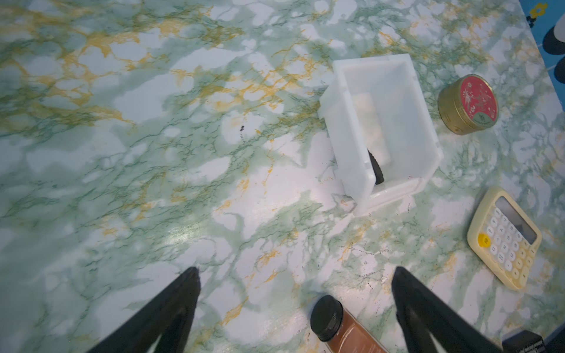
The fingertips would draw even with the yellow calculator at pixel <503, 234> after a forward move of 7.3 in.
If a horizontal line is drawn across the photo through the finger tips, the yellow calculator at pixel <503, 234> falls above it.
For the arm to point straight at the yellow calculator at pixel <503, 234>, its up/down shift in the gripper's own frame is 6.5 in down.
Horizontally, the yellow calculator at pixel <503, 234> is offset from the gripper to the right.
